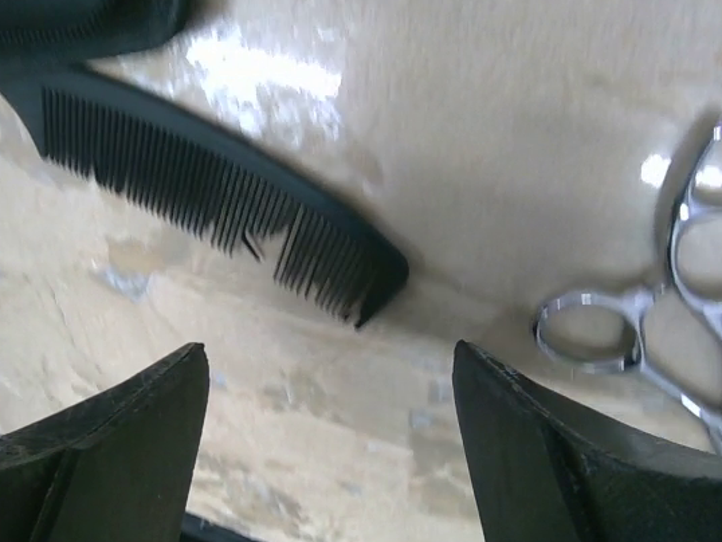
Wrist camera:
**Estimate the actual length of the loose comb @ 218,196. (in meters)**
0.120 m.

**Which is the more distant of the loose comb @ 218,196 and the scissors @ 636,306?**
The loose comb.

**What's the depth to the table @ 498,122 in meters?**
0.114 m.

